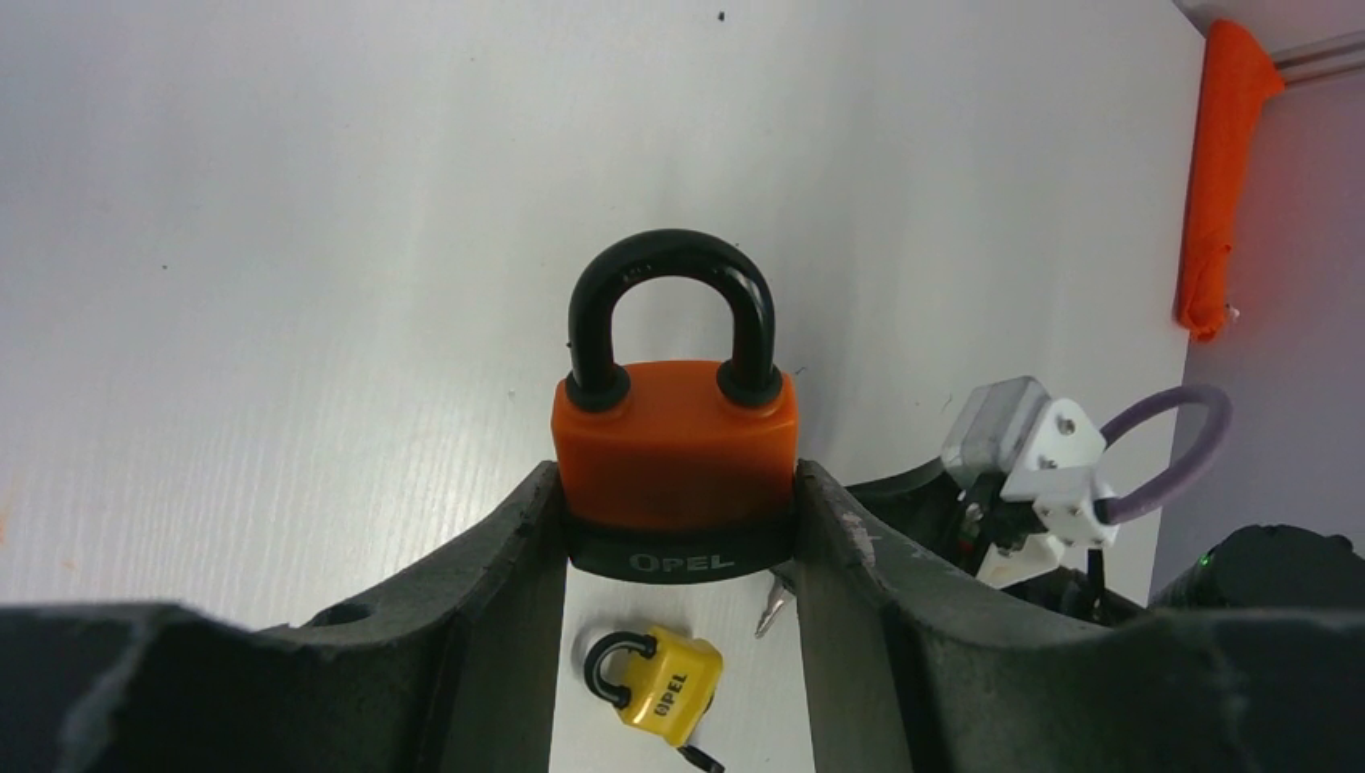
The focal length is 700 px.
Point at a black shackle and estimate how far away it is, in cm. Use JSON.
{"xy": [660, 253], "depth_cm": 10.5}
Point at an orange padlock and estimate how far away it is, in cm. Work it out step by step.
Position in the image: (675, 430)
Endpoints: (554, 406), (795, 406)
Span in the image = 795 - 554 = 241 px
Actual span ~ 4.3 cm
Distance from the camera = focal length * actual span / span in the image = 700 * 4.3 / 241 = 12.5 cm
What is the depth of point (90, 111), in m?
0.215
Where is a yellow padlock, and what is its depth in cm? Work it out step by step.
Position in the image: (660, 696)
Endpoints: (643, 730), (696, 640)
Span in the image = sqrt((696 - 643)**2 + (730 - 640)**2) = 104 px
Actual span ~ 4.7 cm
Distance from the camera = focal length * actual span / span in the image = 700 * 4.7 / 104 = 31.6 cm
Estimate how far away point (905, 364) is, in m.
0.441
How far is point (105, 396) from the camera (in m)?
0.222
